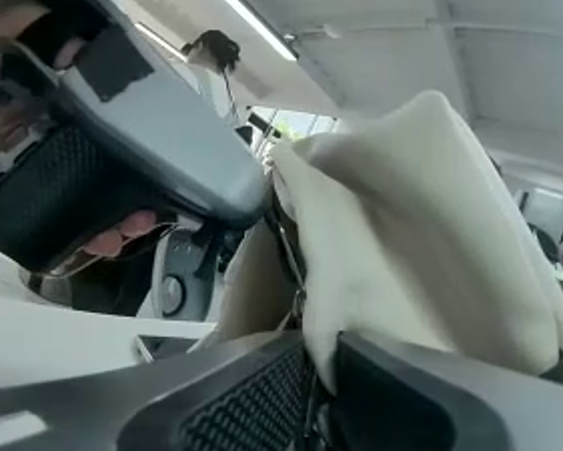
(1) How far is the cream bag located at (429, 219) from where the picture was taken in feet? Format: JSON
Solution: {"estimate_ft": 0.4}
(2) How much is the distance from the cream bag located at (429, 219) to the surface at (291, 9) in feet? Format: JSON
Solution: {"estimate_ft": 10.6}
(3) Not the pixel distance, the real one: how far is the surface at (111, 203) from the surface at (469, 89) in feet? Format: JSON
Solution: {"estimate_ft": 10.6}
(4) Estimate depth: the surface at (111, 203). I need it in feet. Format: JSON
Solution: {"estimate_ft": 0.3}
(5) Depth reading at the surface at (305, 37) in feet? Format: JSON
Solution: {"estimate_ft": 9.6}
